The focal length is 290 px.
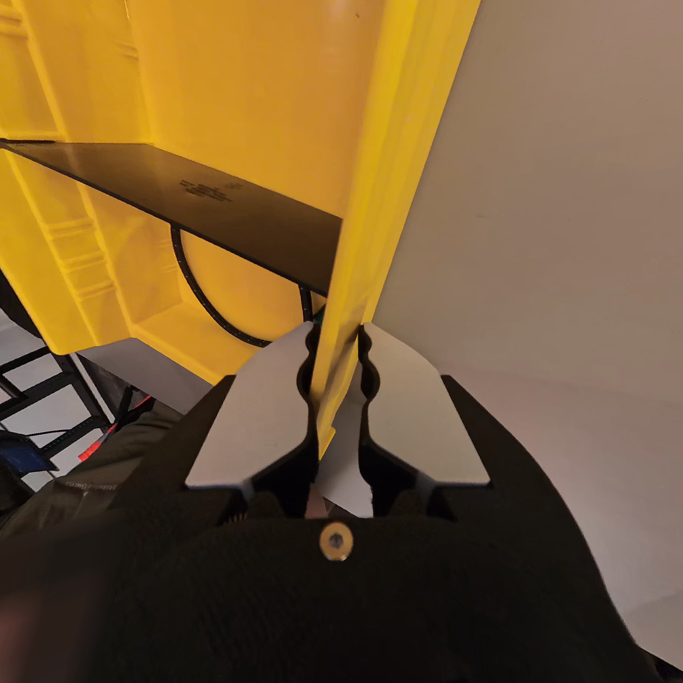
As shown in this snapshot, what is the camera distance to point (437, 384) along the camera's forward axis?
0.091 meters

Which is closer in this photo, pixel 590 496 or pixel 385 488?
pixel 385 488

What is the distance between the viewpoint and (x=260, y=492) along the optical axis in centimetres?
6.1

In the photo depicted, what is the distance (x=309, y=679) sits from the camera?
0.037 meters

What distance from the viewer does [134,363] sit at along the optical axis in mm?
433

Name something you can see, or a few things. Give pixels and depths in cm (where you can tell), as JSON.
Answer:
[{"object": "black panel", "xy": [221, 206], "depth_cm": 13.9}, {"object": "metal rack", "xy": [43, 391], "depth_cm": 151.4}, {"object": "yellow bin", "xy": [391, 166]}]

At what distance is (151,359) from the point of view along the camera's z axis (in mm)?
396

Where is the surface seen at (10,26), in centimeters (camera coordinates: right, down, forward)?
(-15.9, -15.1, 13.7)

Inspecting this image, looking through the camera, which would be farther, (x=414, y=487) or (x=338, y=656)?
(x=414, y=487)

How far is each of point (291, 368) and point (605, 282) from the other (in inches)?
5.53

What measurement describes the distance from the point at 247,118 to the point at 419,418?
184mm

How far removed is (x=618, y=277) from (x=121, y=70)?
11.37 inches

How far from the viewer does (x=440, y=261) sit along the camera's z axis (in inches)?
6.06

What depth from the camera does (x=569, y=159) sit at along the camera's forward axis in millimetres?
112

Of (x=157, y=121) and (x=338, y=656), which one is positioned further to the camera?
(x=157, y=121)

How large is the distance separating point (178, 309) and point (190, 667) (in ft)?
0.905

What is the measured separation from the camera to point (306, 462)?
0.073 m

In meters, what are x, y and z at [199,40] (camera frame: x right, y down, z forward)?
(-0.076, -0.160, 0.153)
